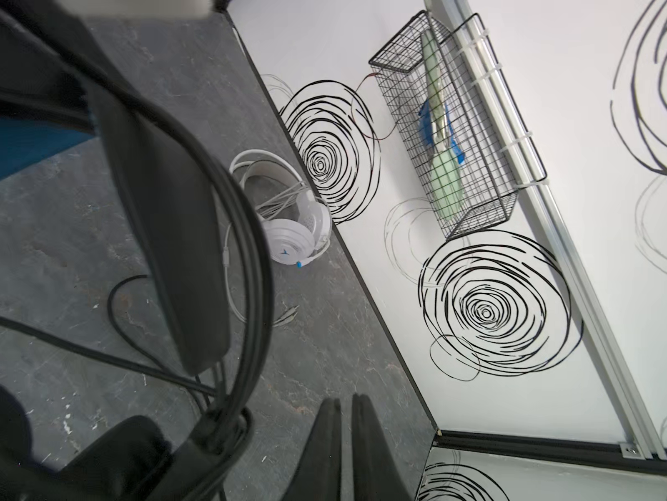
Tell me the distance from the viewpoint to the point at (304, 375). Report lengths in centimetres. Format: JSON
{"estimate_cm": 52}
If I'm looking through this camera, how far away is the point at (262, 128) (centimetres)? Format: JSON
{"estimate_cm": 64}
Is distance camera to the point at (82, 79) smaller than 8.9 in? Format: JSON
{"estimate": true}
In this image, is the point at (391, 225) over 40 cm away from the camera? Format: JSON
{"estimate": true}
